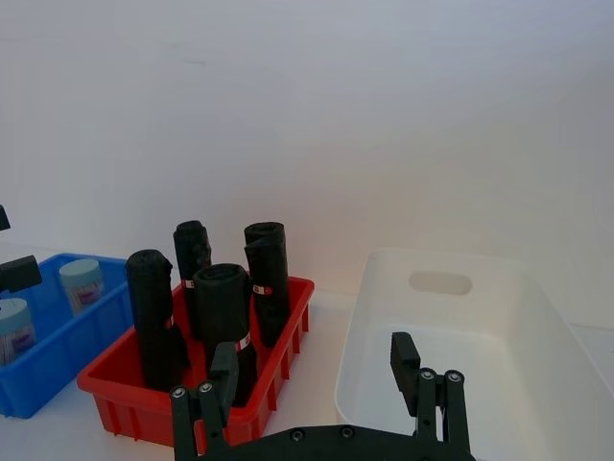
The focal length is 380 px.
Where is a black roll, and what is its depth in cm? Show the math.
Location: (223, 283)
Opposite edges: (202, 337), (248, 333)
Apparent span = √((248 - 202)² + (337 - 333)²) = 46 px
Physical span ≈ 4.3 cm
Depth = focal length · physical span / apparent span = 380 · 4.3 / 46 = 35.5 cm
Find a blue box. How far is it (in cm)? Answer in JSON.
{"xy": [69, 341], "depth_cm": 42.9}
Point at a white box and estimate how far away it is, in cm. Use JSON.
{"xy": [478, 317], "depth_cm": 49.6}
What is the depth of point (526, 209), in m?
0.495
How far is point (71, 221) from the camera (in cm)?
73.4
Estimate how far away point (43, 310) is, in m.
0.565
